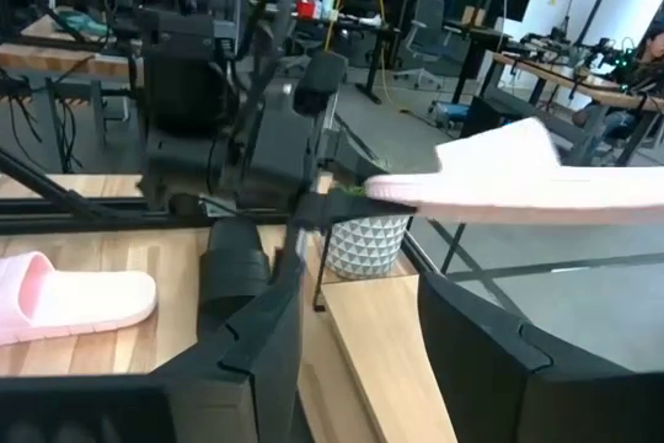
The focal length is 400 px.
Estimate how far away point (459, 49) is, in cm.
528.3
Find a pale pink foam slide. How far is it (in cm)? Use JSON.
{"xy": [12, 302], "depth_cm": 42.1}
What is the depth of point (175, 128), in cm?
28.8
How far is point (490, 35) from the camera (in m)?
3.843
